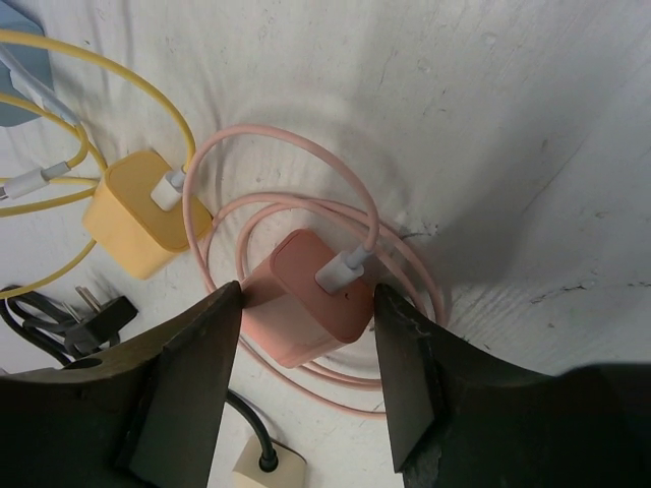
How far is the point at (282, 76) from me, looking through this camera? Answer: 11.6 cm
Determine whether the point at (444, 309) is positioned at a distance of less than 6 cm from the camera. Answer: no
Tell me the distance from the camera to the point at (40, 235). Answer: 27.6 cm
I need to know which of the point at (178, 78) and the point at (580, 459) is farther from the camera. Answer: the point at (178, 78)
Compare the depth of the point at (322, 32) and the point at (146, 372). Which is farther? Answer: the point at (322, 32)
